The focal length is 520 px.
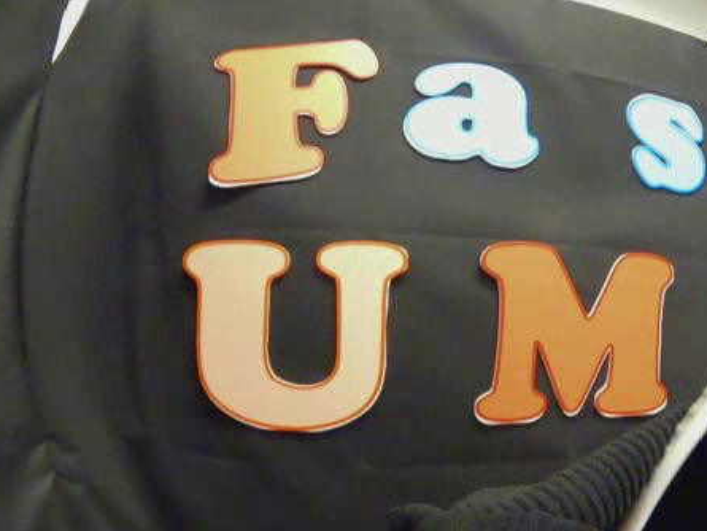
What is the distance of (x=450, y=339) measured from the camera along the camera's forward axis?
681 mm

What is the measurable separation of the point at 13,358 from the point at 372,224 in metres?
0.57

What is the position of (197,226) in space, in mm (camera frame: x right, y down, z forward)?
(-226, -68, 712)

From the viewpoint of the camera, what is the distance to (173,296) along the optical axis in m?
0.70

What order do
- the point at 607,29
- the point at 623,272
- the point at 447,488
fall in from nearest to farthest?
the point at 447,488
the point at 623,272
the point at 607,29

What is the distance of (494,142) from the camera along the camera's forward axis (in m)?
0.78

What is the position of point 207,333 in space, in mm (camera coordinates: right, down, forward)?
(-206, 101, 685)

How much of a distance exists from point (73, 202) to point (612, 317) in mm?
864

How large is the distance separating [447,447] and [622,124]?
2.343ft

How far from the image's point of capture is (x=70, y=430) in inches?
25.08

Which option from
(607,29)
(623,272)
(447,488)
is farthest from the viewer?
(607,29)

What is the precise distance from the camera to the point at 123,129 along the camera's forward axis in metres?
0.76

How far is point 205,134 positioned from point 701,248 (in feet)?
2.84

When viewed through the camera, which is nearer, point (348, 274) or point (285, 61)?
point (348, 274)

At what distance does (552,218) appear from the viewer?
747 millimetres

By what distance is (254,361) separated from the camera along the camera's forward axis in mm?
674

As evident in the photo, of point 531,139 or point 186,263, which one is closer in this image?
point 186,263

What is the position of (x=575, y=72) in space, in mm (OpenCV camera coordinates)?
(402, -439, 849)

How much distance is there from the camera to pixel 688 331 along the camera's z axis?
71.0 centimetres

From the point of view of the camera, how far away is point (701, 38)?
37.60 inches

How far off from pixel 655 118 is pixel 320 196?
0.67 meters

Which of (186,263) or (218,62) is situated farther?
(218,62)

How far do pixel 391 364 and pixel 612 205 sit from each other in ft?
1.55
